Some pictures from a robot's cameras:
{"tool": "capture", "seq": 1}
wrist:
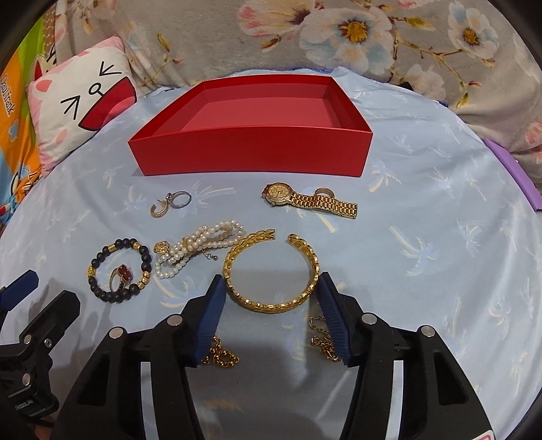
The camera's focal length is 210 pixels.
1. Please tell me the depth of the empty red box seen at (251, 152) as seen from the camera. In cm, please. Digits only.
18.0
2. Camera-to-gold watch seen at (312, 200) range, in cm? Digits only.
16.5
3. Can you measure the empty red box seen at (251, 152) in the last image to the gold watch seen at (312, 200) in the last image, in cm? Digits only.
7.0
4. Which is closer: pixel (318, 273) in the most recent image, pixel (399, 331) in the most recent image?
pixel (399, 331) in the most recent image
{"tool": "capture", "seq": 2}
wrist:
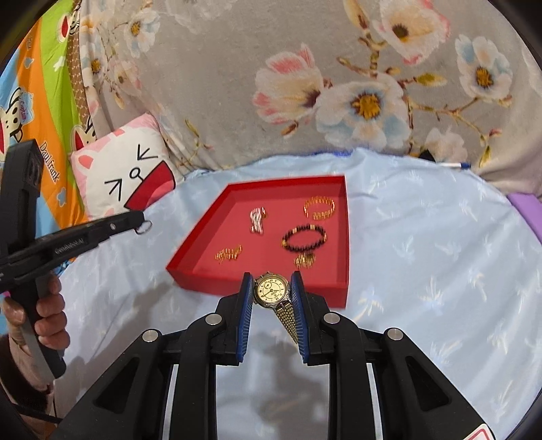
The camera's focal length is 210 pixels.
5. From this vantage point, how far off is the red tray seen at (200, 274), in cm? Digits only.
24.6
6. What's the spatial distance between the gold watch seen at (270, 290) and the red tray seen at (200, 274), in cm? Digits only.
15.5
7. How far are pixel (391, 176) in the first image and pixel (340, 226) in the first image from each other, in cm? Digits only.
9.9
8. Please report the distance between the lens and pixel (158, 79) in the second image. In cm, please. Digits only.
42.9
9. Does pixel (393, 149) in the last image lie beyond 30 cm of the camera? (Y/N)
Y
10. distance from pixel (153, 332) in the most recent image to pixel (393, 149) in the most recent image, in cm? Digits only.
54.9
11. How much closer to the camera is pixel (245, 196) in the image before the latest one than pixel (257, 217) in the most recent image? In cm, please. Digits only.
20.5
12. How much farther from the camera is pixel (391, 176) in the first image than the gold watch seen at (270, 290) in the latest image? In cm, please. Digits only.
7.1
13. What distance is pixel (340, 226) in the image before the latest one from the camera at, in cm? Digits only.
15.4
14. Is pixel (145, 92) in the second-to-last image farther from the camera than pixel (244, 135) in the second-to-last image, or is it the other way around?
pixel (145, 92) in the second-to-last image
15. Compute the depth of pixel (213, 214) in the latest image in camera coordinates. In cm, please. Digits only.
38.7
